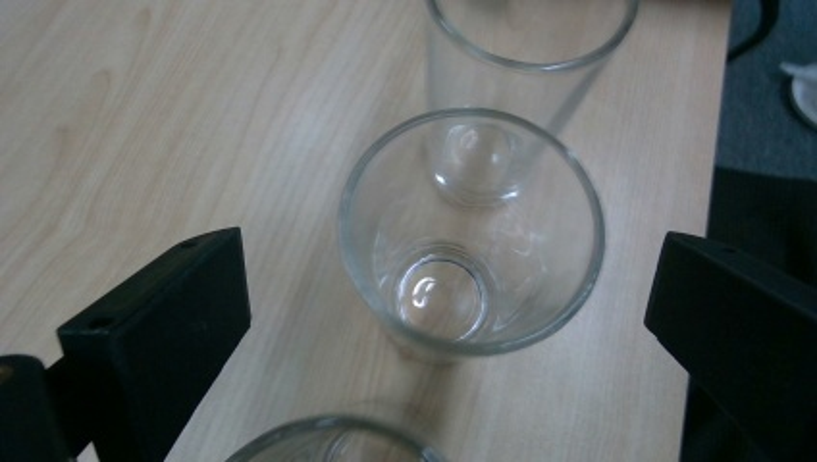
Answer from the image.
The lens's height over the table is 8.0 inches.
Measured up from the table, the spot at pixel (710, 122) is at 0.0 inches.
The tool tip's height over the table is 3.7 inches.
